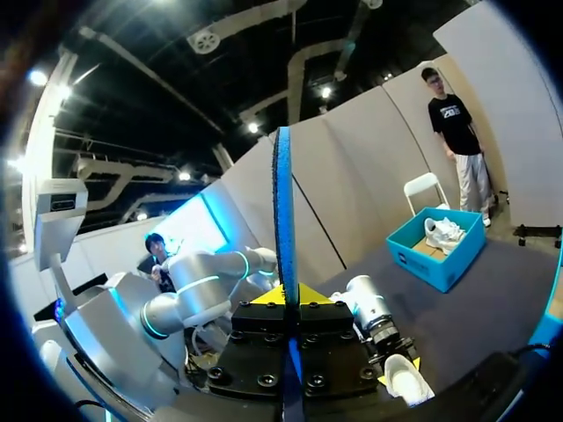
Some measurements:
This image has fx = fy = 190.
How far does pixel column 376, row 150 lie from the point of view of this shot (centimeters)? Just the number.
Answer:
177.8
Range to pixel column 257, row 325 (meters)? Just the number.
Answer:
0.075
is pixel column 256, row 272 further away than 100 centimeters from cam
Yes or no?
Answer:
No.
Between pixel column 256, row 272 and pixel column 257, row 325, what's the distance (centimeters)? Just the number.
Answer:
68.7
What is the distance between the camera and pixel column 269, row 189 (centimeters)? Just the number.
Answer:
181.8
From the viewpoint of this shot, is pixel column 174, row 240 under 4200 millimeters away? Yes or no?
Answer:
Yes.
